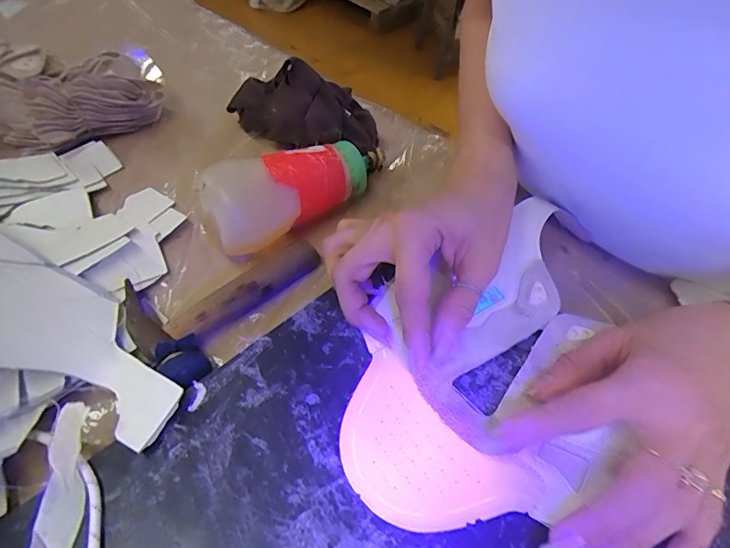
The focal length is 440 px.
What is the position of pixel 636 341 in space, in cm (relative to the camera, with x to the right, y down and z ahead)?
(14.0, 3.5, 23.0)

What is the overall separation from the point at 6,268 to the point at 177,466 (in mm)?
171

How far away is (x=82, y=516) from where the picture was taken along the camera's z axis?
20.7 cm

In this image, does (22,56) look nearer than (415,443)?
No

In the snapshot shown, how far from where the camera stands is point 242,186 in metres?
0.30

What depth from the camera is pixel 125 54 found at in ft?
1.35

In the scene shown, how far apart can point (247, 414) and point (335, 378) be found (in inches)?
2.01

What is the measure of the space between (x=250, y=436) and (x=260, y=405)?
0.055 feet

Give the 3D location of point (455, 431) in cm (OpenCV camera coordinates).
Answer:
(4.7, 8.2, 23.1)

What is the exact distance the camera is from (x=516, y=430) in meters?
0.21

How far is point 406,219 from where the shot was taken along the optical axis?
9.42 inches

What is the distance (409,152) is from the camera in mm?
410

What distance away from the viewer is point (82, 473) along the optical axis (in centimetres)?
21.4

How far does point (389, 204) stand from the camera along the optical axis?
374 mm

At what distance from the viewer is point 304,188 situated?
12.52 inches

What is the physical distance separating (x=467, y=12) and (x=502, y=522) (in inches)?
14.67

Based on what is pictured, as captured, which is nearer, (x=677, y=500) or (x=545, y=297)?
(x=677, y=500)

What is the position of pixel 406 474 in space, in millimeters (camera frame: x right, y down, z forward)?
(21, 99, 219)

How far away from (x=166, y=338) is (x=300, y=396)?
8.9 centimetres

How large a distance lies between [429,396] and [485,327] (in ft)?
0.19

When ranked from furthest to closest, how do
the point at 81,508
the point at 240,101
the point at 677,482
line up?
1. the point at 240,101
2. the point at 81,508
3. the point at 677,482

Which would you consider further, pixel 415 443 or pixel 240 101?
pixel 240 101

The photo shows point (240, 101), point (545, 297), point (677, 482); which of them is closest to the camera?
point (677, 482)
